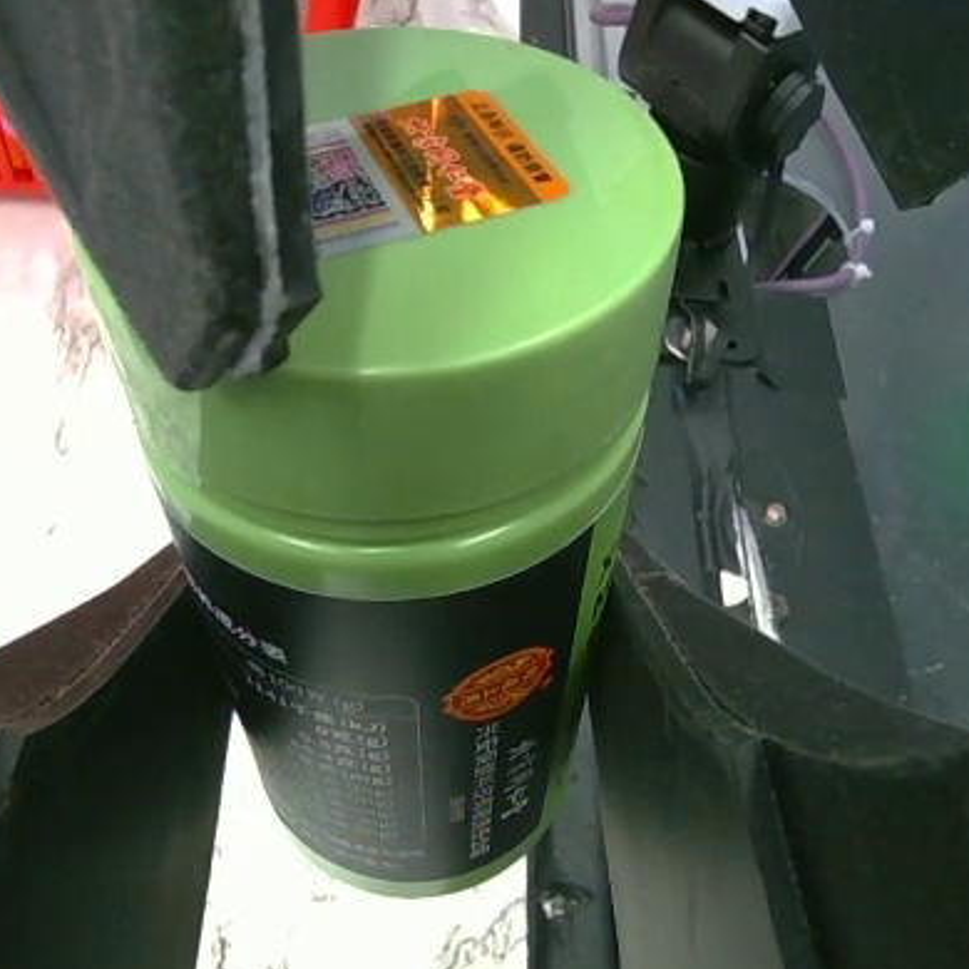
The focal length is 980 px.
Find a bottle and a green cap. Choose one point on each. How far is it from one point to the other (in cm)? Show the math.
Bottle: at (396, 508), depth ≈ 7.5 cm
Green cap: at (475, 359), depth ≈ 6.5 cm
Difference across the image ≈ 1.2 cm
Depth difference = 7.5 - 6.5 = 1.0 cm
Distance = √(difference across the image² + depth difference²) = √(1.2² + 1.0²) = 1.6 cm
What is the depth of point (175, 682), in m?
0.106
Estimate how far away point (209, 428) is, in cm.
7.3
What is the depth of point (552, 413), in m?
0.072
